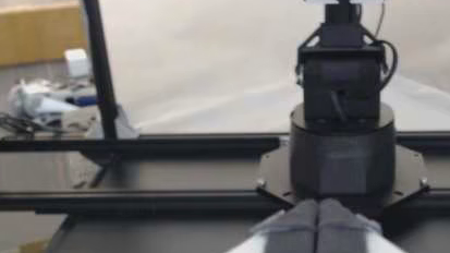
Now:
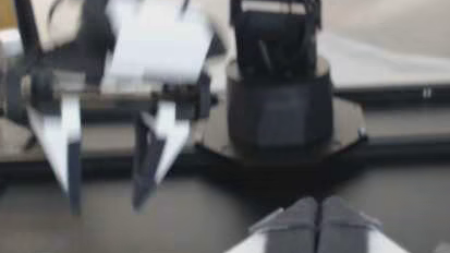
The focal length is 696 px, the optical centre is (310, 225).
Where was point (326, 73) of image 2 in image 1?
[389, 123]
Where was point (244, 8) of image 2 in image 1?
[312, 60]
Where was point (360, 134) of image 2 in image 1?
[421, 184]
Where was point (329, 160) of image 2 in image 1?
[389, 210]
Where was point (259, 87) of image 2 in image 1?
[323, 137]
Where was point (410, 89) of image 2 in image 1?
out of view
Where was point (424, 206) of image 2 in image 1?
out of view
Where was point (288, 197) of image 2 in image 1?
hidden
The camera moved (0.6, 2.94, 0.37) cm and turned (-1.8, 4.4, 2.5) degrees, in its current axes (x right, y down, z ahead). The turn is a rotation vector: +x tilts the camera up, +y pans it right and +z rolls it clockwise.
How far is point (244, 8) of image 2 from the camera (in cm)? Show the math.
In image 1: (312, 60)
Lens distortion: small
Corrected for the turn = (312, 60) rotated by (1.8, -4.4, -2.5) degrees = (250, 37)
Shift in y = 37 - 8 = 29 px
Pixels from centre = 37 - 225 = -188 px
Depth = (focal length · move down - pixels from centre · move ahead) / shift = (696 · 2.94 - (-188) · 0.37) / 29 = (2046.24 - (-69.56)) / 29 = 2115.8 / 29 = 73.0 cm
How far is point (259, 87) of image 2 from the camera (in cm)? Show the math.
In image 1: (323, 137)
Lens distortion: small
Corrected for the turn = (323, 137) rotated by (1.8, -4.4, -2.5) degrees = (265, 115)
Shift in y = 115 - 87 = 28 px
Pixels from centre = 115 - 225 = -110 px
Depth = (focal length · move down - pixels from centre · move ahead) / shift = (696 · 2.94 - (-110) · 0.37) / 28 = (2046.24 - (-40.7)) / 28 = 2086.94 / 28 = 74.5 cm
